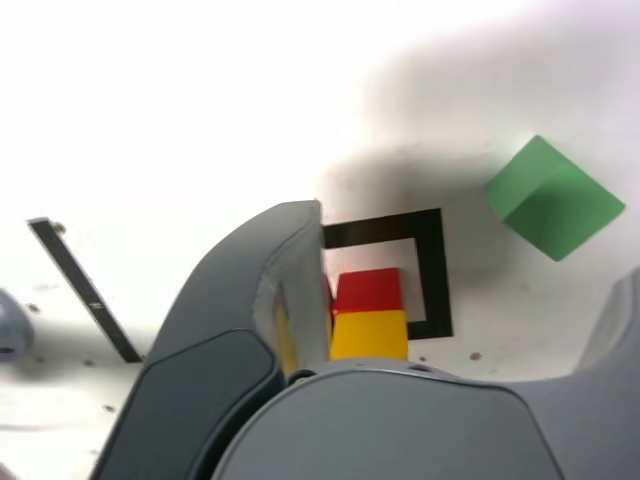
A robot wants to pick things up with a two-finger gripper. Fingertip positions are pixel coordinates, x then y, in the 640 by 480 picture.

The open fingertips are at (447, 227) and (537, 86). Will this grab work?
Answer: No

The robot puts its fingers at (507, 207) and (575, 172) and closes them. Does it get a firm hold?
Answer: No

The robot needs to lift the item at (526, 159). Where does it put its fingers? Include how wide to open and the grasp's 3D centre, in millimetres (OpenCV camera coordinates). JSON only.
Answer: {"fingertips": [[473, 232], [621, 138]], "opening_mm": 83, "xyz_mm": [121, -28, 210]}

